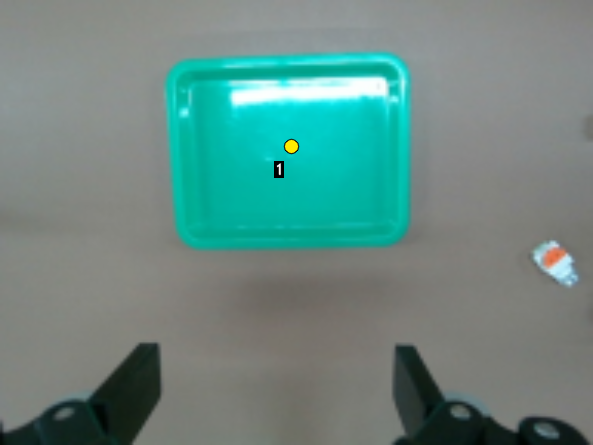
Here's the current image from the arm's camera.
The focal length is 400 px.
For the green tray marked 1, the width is 13.1 inches.
